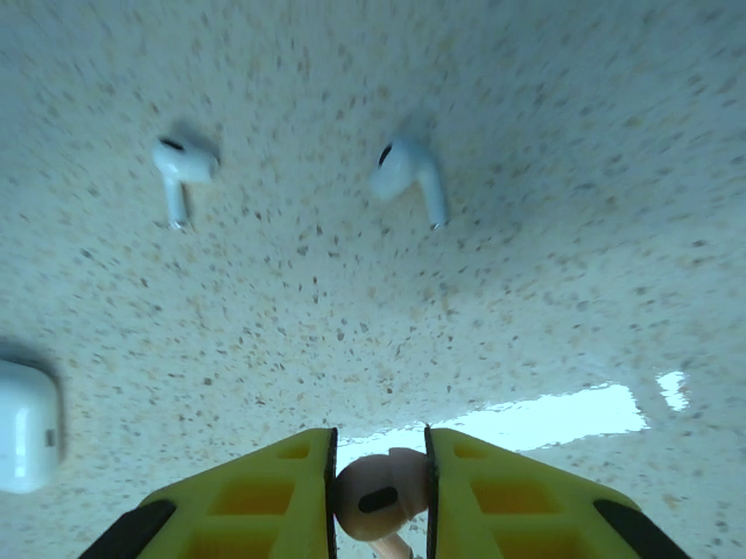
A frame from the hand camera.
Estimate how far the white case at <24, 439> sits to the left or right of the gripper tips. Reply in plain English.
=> For the white case at <24, 439>: 152 mm left.
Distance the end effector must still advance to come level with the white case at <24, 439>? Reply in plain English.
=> Close to 76 mm.
